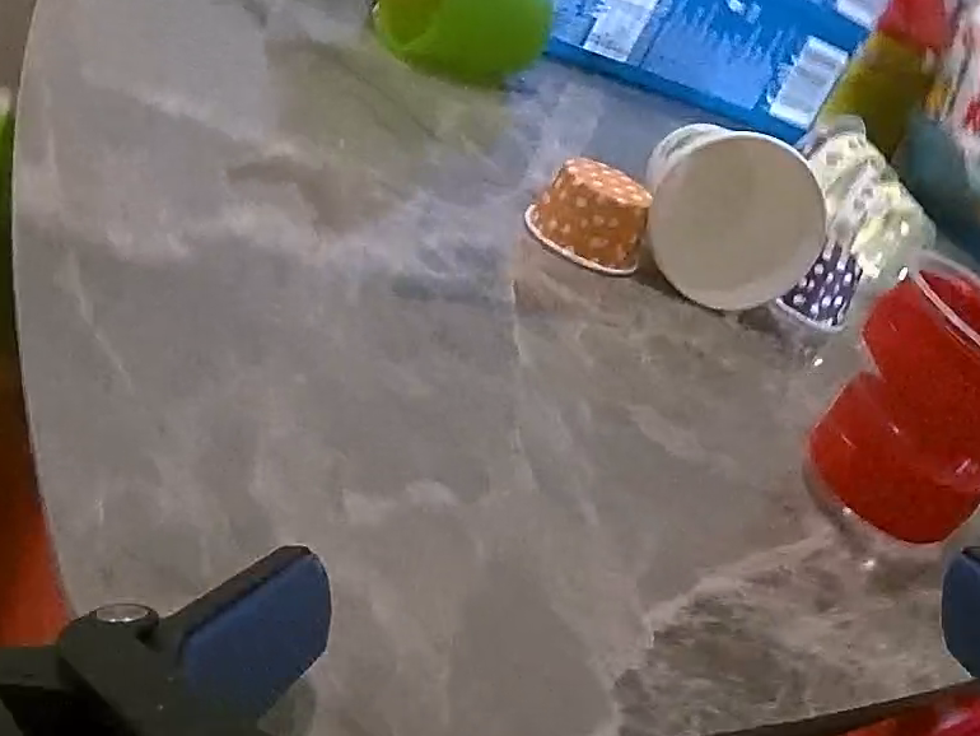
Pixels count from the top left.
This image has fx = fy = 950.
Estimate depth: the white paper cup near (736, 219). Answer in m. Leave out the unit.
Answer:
0.370
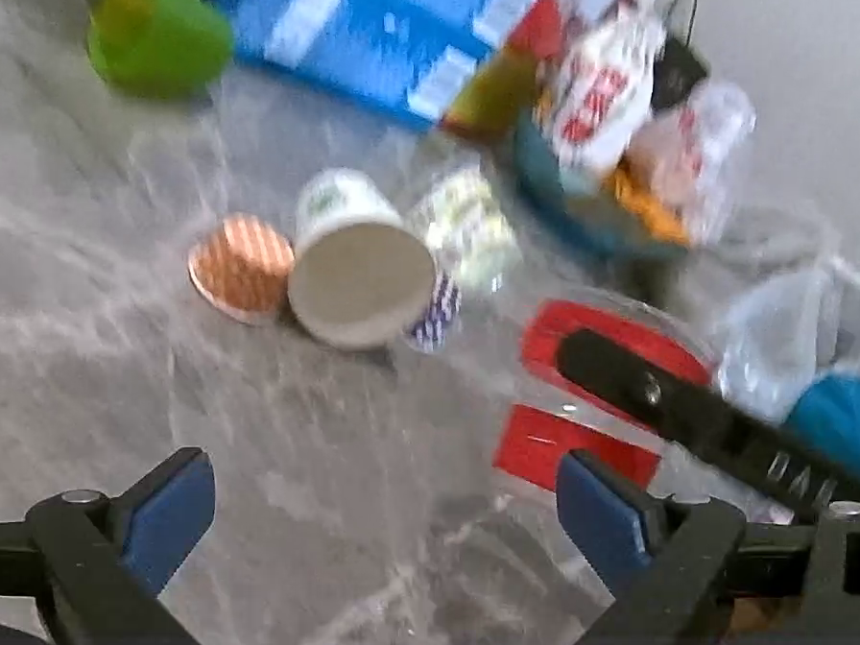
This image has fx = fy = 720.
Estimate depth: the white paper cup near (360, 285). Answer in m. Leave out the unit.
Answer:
0.345
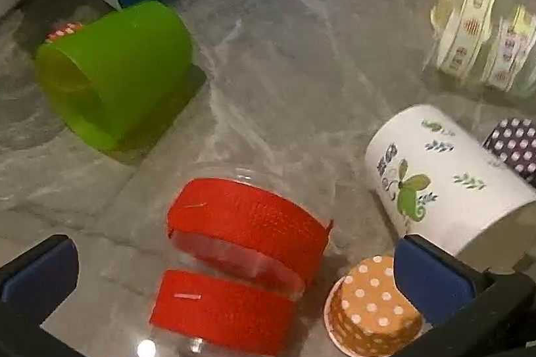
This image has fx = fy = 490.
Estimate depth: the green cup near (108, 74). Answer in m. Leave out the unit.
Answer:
0.267
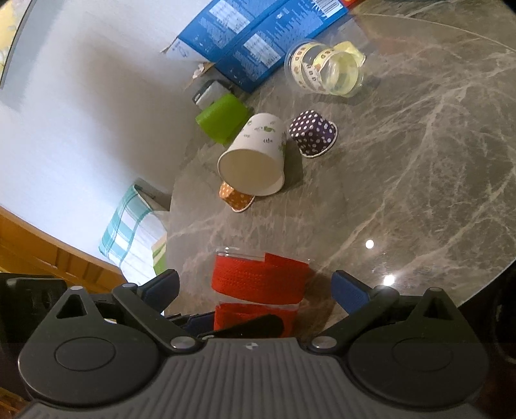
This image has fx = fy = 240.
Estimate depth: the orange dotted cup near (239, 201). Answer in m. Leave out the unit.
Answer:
0.291
